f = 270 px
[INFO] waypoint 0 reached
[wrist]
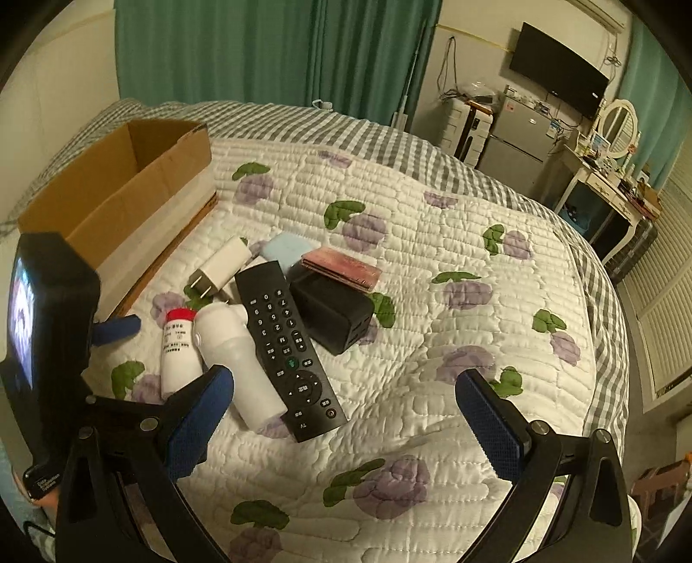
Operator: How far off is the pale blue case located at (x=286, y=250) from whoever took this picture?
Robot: About 26.1 centimetres.
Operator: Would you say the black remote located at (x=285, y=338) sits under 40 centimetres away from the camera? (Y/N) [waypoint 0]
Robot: Y.
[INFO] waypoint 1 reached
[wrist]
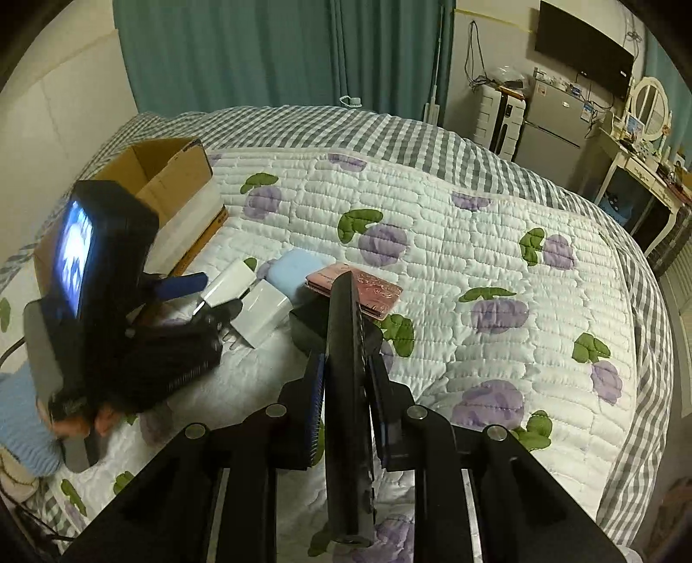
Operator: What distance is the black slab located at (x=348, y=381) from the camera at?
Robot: About 10.3 centimetres.
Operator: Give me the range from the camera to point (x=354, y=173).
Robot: About 26.4 centimetres.
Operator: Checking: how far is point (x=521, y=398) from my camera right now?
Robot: About 13.5 centimetres.
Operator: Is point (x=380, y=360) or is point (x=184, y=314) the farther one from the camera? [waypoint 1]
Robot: Point (x=184, y=314).
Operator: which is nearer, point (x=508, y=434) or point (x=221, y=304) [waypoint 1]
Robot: Point (x=508, y=434).
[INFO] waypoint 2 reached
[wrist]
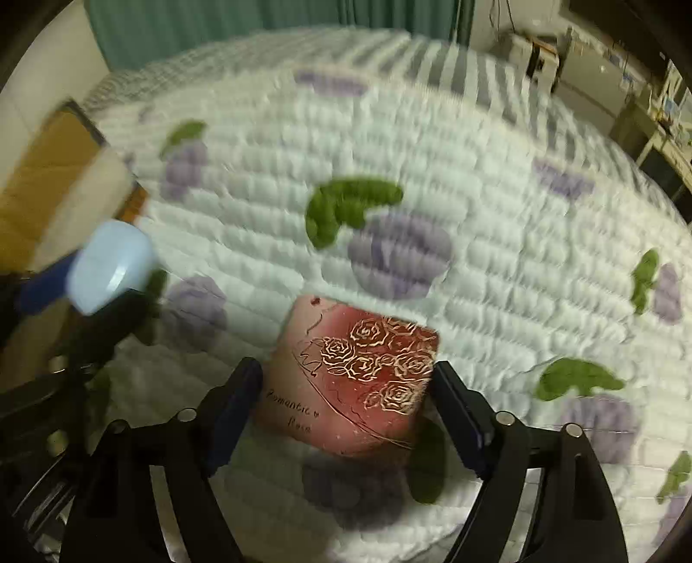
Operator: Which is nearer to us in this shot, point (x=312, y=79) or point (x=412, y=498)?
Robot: Point (x=412, y=498).
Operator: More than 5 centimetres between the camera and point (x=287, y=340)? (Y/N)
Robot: Y.
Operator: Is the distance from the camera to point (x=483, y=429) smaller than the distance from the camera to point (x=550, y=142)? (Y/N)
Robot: Y.
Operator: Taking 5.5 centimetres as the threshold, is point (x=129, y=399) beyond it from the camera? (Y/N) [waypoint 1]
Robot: Y.
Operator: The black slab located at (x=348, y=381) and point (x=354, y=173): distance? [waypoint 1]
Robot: About 22.8 centimetres.
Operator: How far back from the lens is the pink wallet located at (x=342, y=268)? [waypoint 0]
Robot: About 23.9 centimetres.
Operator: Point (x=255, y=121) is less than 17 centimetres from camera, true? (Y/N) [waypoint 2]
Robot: Y.
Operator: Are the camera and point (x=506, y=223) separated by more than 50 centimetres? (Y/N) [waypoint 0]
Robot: N.
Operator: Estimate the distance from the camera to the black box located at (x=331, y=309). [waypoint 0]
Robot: About 20.4 centimetres.
